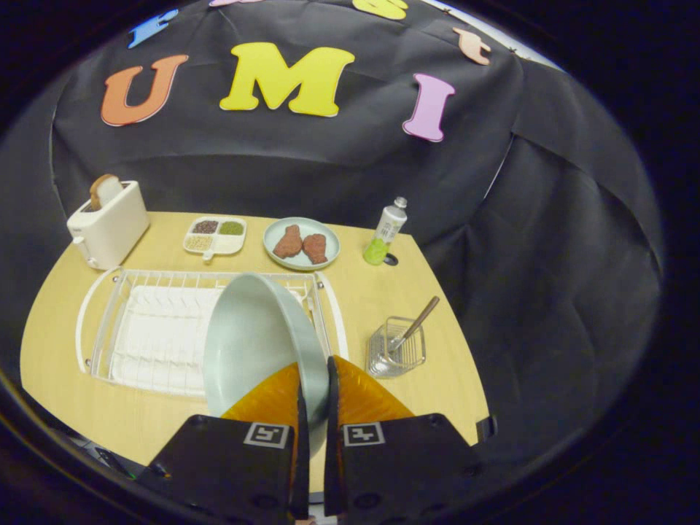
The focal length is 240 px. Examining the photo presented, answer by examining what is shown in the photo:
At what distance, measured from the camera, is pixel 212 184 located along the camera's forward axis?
0.626m

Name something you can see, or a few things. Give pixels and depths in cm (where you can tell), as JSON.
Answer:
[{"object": "plate", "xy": [254, 342]}, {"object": "dish rack", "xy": [152, 336], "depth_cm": 29.7}, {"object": "basket", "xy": [396, 349], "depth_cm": 41.2}]

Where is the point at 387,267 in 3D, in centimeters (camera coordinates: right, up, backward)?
(10.6, -1.5, -65.8)

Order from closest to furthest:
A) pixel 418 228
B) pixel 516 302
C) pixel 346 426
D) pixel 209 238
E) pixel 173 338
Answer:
pixel 346 426, pixel 173 338, pixel 209 238, pixel 516 302, pixel 418 228

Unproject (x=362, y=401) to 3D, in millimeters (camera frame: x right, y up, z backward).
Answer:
(8, -71, -88)

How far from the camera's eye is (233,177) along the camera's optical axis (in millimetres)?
635

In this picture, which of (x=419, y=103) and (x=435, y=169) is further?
(x=435, y=169)

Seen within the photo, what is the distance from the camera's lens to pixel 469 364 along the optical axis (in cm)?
47.2

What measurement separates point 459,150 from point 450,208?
0.965 ft

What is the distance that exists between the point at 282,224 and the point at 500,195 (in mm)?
892

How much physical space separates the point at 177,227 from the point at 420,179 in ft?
2.764

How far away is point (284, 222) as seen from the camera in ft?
2.154

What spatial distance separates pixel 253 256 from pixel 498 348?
39.24 inches

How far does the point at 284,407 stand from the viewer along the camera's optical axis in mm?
80

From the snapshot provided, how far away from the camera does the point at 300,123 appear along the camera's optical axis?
0.571 m

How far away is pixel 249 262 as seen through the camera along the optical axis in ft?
1.732

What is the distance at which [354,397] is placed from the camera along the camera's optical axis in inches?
3.63

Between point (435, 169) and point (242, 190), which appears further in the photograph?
point (435, 169)
